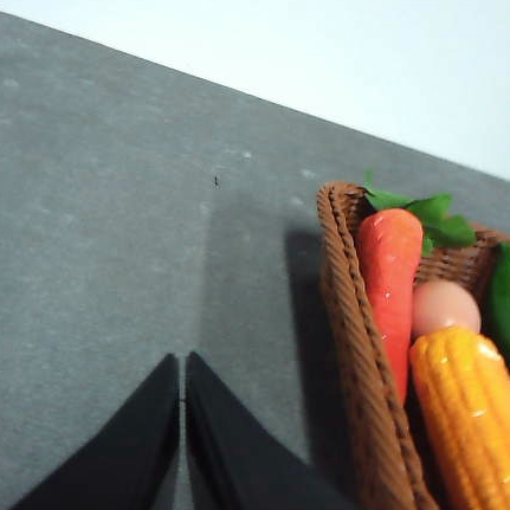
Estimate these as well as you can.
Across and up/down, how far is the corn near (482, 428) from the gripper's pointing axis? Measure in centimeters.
right 13; down 9

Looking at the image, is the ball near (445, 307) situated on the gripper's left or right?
right

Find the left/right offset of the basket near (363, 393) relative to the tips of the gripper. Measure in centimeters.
right 7

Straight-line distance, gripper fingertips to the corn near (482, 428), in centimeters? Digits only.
18

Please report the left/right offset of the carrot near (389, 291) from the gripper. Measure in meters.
right 0.12

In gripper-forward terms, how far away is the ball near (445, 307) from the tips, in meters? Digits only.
0.18

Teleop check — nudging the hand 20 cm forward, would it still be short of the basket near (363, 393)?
No

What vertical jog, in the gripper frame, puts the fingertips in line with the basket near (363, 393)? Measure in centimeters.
down 7

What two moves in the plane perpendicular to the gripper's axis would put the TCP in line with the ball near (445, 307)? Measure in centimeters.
right 16; down 8

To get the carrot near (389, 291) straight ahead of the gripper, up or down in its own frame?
down

